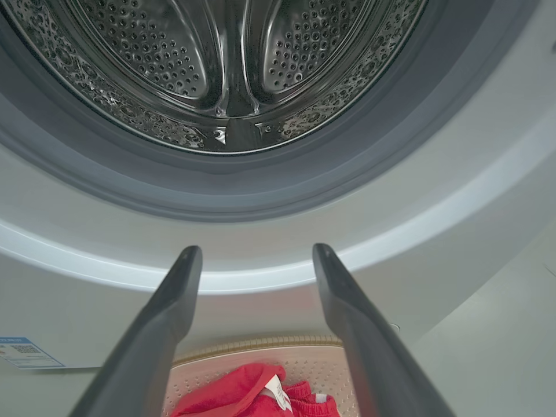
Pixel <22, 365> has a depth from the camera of 340 millimeters.
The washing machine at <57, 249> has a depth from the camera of 209 millimeters.
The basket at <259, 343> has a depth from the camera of 294 millimeters.
